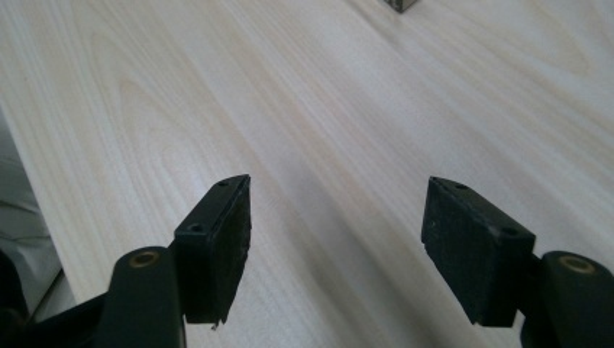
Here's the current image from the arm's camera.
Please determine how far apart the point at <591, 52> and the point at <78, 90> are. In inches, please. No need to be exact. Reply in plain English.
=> Best guess: 10 inches.
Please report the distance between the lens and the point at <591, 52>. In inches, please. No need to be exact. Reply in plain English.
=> Depth: 5 inches.
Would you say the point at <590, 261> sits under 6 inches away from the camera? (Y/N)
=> Y
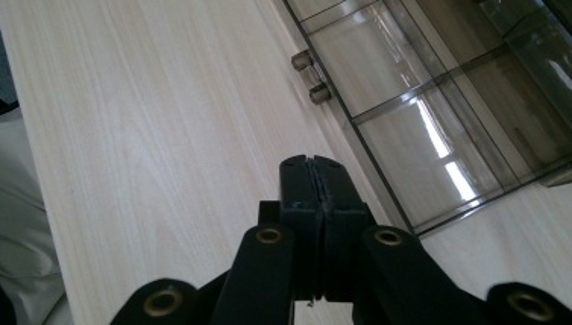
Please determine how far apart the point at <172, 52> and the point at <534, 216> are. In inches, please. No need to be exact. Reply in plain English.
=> Best guess: 10 inches.
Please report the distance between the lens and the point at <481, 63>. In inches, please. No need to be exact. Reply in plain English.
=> Depth: 8 inches.
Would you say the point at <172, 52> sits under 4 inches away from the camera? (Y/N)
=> N
